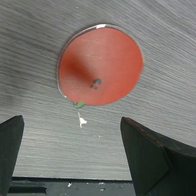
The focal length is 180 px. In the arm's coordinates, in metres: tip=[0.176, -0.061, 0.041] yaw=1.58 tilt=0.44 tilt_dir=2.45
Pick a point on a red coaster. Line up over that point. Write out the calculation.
Red coaster: pixel (99, 65)
Spot straight below the gripper: (62, 101)
Error right in the image ≈ 0.036 m
Error up in the image ≈ 0.035 m
Image right, in the arm's axes = (cos(yaw), sin(yaw)) = (cos(1.58), sin(1.58)) = (-0.009, 1.000)
Image up, in the arm's axes = (-sin(yaw), cos(yaw)) = (-1.000, -0.009)
Move = error right × image right + error up × image up = 0.036 × (-0.009, 1.000) + 0.035 × (-1.000, -0.009) = (-0.035, 0.036) m
Target = tip + move = (0.176, -0.061) + (-0.035, 0.036) = (0.141, -0.025) m
Length of the move = √((-0.035)² + 0.036²) = 0.050 m
Lined up already (within 0.02 m)? 0.050 ≥ 0.02, so no
